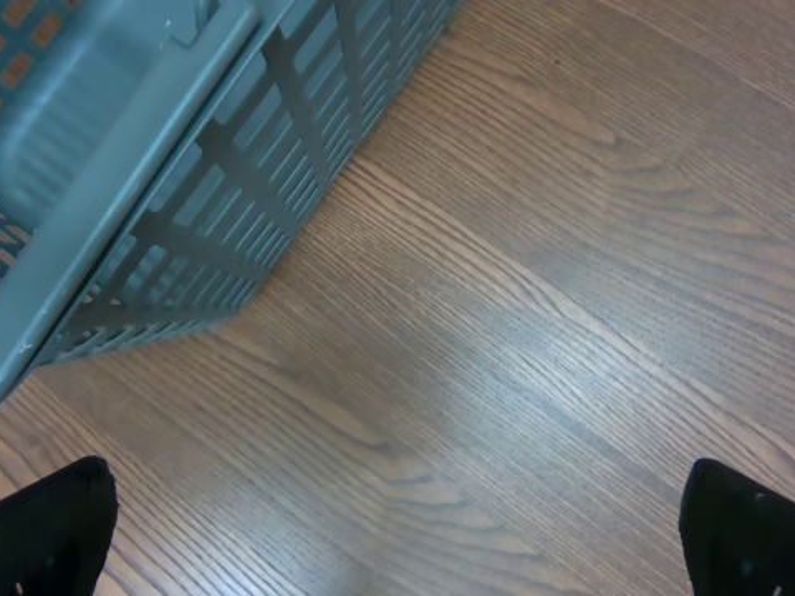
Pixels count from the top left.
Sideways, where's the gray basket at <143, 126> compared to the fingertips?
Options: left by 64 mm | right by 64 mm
left by 64 mm

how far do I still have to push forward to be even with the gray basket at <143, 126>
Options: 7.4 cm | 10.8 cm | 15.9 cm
7.4 cm

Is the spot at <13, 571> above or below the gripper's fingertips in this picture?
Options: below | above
below

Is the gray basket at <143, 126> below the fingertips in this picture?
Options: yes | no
no

